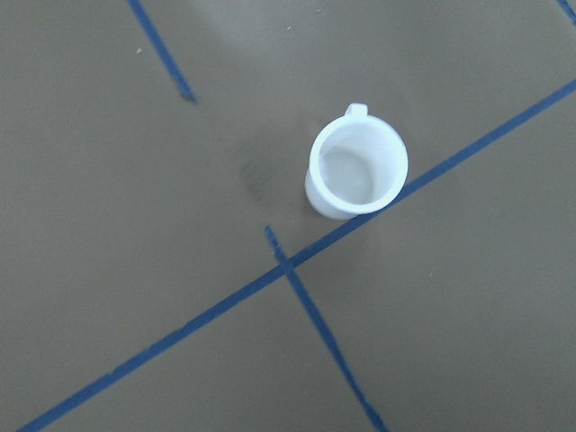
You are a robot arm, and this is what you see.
Edge to edge, how wide is the cup at [356, 173]? -> 0.095 m.
camera to the cup at [356, 173] distance pls -> 0.383 m.
